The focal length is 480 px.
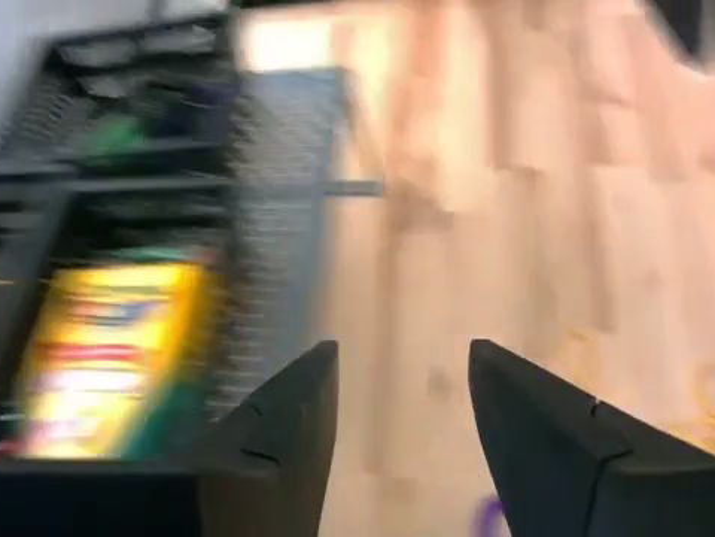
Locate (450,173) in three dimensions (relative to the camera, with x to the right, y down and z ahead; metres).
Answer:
(0.085, -0.087, 0.443)

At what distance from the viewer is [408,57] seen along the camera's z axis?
0.525 metres

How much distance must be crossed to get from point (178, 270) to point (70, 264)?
67 mm

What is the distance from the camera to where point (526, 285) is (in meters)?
0.377

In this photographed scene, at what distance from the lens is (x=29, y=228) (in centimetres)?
24.3

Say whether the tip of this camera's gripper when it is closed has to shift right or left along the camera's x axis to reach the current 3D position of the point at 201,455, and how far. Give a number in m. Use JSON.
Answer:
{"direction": "left", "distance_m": 0.030}

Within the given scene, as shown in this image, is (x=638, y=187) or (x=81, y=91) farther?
(x=638, y=187)

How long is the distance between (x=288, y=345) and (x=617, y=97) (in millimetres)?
396

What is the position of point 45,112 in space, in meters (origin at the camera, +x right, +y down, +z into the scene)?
(-0.211, -0.105, 0.327)

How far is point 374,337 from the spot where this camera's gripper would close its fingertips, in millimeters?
275

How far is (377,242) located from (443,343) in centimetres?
10.8

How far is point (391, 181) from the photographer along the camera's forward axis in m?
0.452

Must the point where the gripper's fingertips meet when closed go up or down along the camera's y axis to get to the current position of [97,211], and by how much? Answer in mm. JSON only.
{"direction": "up", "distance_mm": 52}

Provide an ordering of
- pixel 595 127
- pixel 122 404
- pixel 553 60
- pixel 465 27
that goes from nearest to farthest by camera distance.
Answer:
pixel 122 404 < pixel 595 127 < pixel 553 60 < pixel 465 27

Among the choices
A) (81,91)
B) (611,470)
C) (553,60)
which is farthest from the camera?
(553,60)

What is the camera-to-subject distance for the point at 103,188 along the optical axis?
10.02 inches

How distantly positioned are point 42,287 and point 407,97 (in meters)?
0.379

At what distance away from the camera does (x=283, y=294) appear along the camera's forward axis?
0.853 ft

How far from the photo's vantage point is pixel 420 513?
317mm

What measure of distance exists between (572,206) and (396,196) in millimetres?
151

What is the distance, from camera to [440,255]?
405 millimetres

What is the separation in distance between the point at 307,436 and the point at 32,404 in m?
0.210

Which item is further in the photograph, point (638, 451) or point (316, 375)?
point (316, 375)

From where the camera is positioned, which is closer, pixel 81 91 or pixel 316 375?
pixel 316 375

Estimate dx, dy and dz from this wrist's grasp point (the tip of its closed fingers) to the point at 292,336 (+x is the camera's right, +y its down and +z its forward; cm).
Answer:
(-4.5, 1.5, 13.8)

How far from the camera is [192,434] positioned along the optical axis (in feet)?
0.729

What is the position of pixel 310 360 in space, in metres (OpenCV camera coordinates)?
(-0.009, 0.017, 0.092)
